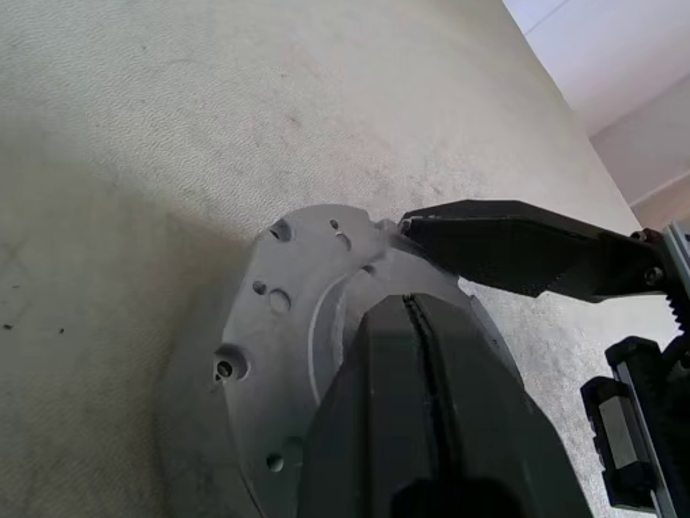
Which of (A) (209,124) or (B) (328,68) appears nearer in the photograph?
(A) (209,124)

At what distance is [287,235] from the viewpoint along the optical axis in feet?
0.384

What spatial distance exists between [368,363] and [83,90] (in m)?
0.104

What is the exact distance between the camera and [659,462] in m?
0.121

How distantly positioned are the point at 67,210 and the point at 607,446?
0.454 ft

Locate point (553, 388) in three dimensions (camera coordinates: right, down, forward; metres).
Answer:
(0.088, 0.055, 0.224)

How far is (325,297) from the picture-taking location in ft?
0.354

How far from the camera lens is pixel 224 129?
159 millimetres

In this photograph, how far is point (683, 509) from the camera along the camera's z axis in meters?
0.115

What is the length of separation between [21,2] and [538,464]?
15.0 cm

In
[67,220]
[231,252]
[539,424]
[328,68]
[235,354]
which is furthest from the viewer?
[328,68]

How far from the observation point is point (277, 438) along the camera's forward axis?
0.285 feet

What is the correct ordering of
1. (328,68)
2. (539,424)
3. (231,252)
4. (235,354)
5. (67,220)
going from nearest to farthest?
(539,424)
(235,354)
(67,220)
(231,252)
(328,68)

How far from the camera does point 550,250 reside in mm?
144

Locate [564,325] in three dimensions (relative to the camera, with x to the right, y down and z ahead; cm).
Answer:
(10.9, 3.3, 26.4)

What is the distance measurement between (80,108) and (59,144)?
1.4cm

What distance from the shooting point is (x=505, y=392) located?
6.8cm

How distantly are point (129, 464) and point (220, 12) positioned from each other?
0.153 meters

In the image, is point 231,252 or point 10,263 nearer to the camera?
point 10,263

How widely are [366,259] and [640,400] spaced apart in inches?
3.05

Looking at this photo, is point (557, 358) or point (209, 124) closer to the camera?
point (209, 124)

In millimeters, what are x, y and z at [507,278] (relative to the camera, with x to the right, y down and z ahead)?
(46, 5, 151)

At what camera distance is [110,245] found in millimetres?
114
